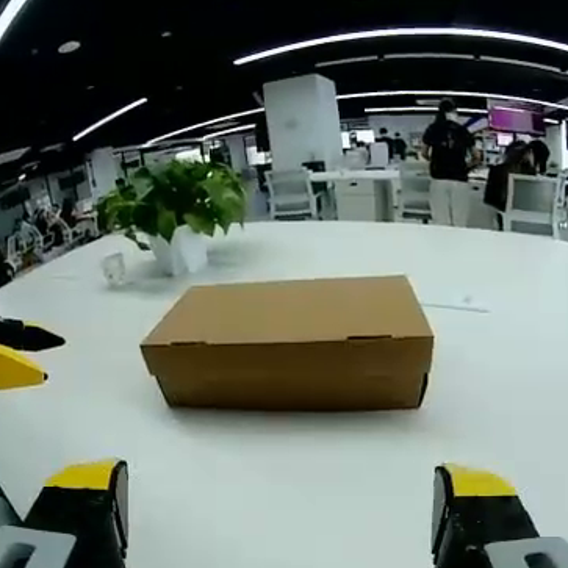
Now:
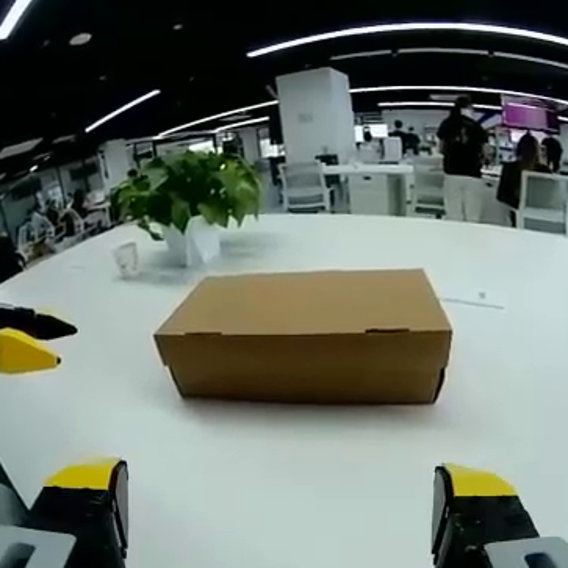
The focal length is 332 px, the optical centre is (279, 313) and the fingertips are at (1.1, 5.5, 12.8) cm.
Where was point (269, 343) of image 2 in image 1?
[254, 351]
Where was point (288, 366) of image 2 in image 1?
[273, 374]
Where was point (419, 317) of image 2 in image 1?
[401, 323]
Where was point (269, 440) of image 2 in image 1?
[258, 447]
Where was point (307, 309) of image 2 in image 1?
[290, 317]
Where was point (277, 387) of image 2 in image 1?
[264, 395]
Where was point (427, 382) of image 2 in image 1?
[412, 387]
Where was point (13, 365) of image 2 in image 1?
[1, 381]
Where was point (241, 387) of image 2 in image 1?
[229, 395]
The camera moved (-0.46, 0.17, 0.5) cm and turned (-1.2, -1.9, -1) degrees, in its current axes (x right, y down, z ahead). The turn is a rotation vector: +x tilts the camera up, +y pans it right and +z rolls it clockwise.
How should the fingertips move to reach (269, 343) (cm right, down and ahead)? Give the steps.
Match in image 1: (254, 351)
Lens distortion: small
Corrected for the turn = (254, 351) rotated by (1.2, 1.9, 1) degrees = (264, 344)
Shift in x = 264 - 269 = -5 px, too small to triangulate
Depth by eye ≈ 31.1 cm
Right of the camera = (x - centre x) * depth / focal length = (269 - 279) * 31.1 / 332 = -0.9 cm
Down from the camera = (y - centre y) * depth / focal length = (343 - 313) * 31.1 / 332 = 2.8 cm
Offset = (right, down, depth) - fingertips = (-0.9, 2.8, 31.1) - (1.1, 5.5, 12.8) = (-2.0, -2.7, 18.3) cm
Between the fingers? no
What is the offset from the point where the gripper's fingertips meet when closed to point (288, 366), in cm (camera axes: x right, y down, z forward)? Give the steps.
Match in image 1: (273, 374)
Lens distortion: small
Corrected for the turn = (273, 374) rotated by (1.2, 1.9, 1) degrees = (283, 367)
Shift in x = 283 - 288 = -5 px, too small to triangulate
Depth by eye ≈ 32.1 cm
Right of the camera ≈ 0.9 cm
Down from the camera ≈ 5.3 cm
Offset = (right, down, depth) - fingertips = (0.9, 5.3, 32.1) - (1.1, 5.5, 12.8) = (-0.2, -0.2, 19.3) cm
Between the fingers? no
